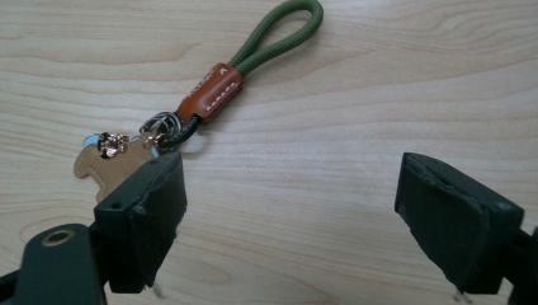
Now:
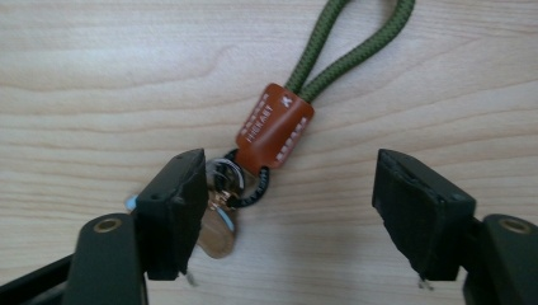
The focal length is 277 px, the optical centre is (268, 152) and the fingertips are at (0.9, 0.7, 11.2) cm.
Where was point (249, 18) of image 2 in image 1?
[215, 28]
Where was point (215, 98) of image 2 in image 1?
[177, 75]
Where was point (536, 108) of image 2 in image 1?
[434, 102]
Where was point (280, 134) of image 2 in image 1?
[212, 93]
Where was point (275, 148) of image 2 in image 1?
[207, 102]
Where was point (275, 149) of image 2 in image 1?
[207, 103]
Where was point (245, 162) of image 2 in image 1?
[183, 113]
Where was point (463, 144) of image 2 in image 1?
[369, 123]
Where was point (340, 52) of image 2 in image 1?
[270, 43]
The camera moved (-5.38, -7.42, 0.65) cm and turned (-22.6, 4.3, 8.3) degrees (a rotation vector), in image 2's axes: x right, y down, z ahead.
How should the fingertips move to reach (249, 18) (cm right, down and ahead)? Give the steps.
In image 1: (215, 28)
Lens distortion: small
Without the rotation = (215, 28) rotated by (22.6, -4.3, -8.3) degrees = (138, -132)
Parallax in y = -132 - 18 = -150 px
Pixels from centre = -132 - 152 = -284 px
Depth = (focal length × move down - pixels from centre × move ahead) / parallax = (277 × (-7.42) - (-284) × 0.65) / (-150) = (-2055.34 - (-184.6)) / (-150) = -1870.74 / (-150) = 12.5 cm
Right of the camera = (x - centre x) × depth / focal length = (249 - 268) × 12.5 / 277 = -0.9 cm
Down from the camera = (y - centre y) × depth / focal length = (18 - 152) × 12.5 / 277 = -6.0 cm
From the fingertips = (right, down, depth) - fingertips = (-0.9, -6.0, 12.5) - (0.9, 0.7, 11.2) = (-1.8, -6.7, 1.3) cm
Between the fingers? no
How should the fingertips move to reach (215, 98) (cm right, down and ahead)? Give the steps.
In image 1: (177, 75)
Lens distortion: small
Without the rotation = (177, 75) rotated by (22.6, -4.3, -8.3) degrees = (108, -49)
Parallax in y = -49 - 98 = -147 px
Pixels from centre = -49 - 152 = -201 px
Depth = (focal length × move down - pixels from centre × move ahead) / parallax = (277 × (-7.42) - (-201) × 0.65) / (-147) = (-2055.34 - (-130.65)) / (-147) = -1924.69 / (-147) = 13.1 cm
Right of the camera = (x - centre x) × depth / focal length = (215 - 268) × 13.1 / 277 = -2.5 cm
Down from the camera = (y - centre y) × depth / focal length = (98 - 152) × 13.1 / 277 = -2.6 cm
From the fingertips = (right, down, depth) - fingertips = (-2.5, -2.6, 13.1) - (0.9, 0.7, 11.2) = (-3.4, -3.3, 1.9) cm
Between the fingers? no
